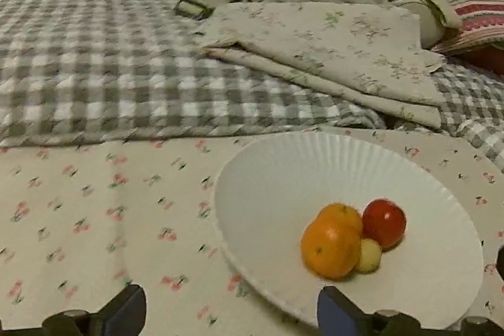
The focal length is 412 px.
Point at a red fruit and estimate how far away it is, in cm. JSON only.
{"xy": [383, 222], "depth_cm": 29.7}
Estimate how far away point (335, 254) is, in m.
0.263
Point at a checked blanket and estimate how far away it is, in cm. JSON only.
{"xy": [44, 75], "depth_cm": 36.9}
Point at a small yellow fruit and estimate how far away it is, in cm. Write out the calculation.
Position in the image: (368, 255)
Edges: (366, 274), (372, 240)
Size in pixels = √((372 - 366)² + (274 - 240)²) = 35 px
Physical size ≈ 2.5 cm
Depth = focal length × physical size / size in pixels = 412 × 2.5 / 35 = 29.4 cm
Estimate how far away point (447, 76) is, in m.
0.537
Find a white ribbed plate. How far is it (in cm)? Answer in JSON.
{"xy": [430, 206], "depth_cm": 32.5}
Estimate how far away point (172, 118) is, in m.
0.387
